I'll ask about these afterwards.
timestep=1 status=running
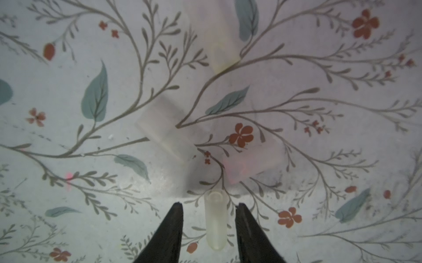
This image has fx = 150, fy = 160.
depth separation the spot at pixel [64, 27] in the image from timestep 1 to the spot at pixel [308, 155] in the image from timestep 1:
2.4cm
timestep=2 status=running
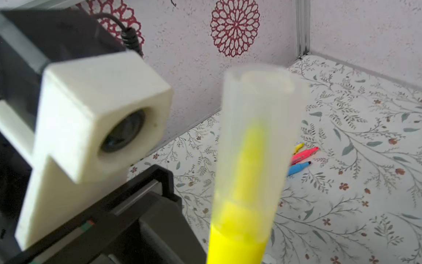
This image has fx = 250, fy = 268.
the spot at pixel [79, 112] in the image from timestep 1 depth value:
8.8cm
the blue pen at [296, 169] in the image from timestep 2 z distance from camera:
49.3cm
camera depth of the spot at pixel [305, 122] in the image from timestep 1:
9.6cm
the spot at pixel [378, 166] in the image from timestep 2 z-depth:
45.0cm
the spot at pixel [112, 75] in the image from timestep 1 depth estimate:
8.4cm
